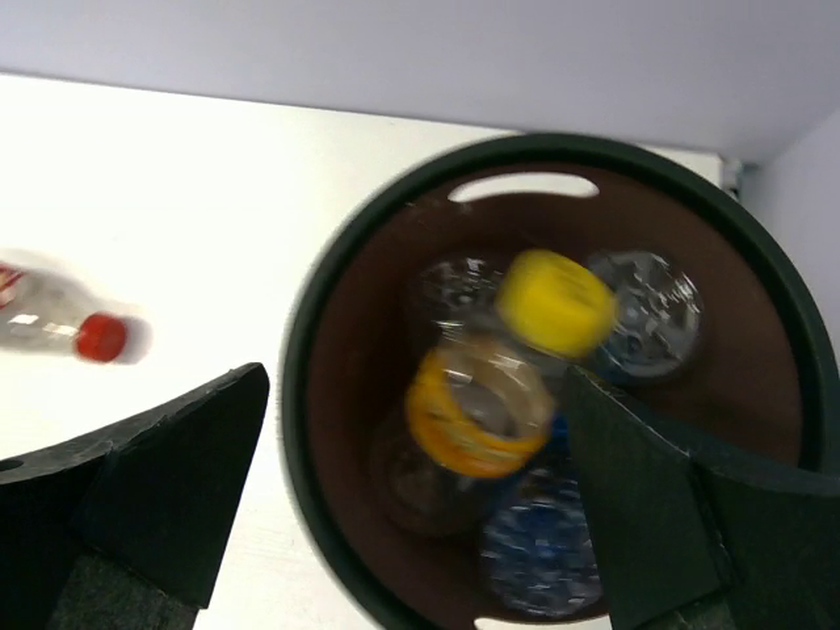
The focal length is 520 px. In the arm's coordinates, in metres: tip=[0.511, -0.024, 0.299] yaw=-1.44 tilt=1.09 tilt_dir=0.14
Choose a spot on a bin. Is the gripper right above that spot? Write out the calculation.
Bin: at (525, 150)
Spot straight below the gripper: (423, 392)
Error right in the picture ≈ 0.041 m
Error up in the picture ≈ 0.088 m
Picture right, in the arm's axes = (cos(yaw), sin(yaw)) = (cos(-1.44), sin(-1.44)) = (0.130, -0.991)
Picture up, in the arm's axes = (-sin(yaw), cos(yaw)) = (0.991, 0.130)
Move = error right * picture right + error up * picture up = 0.041 * (0.130, -0.991) + 0.088 * (0.991, 0.130) = (0.093, -0.029) m
Goal = tip + move = (0.511, -0.024) + (0.093, -0.029) = (0.604, -0.053) m
Length of the move = sqrt(0.093^2 + (-0.029)^2) = 0.097 m
Lined up (within 0.02 m)? 0.097 >= 0.02, so no
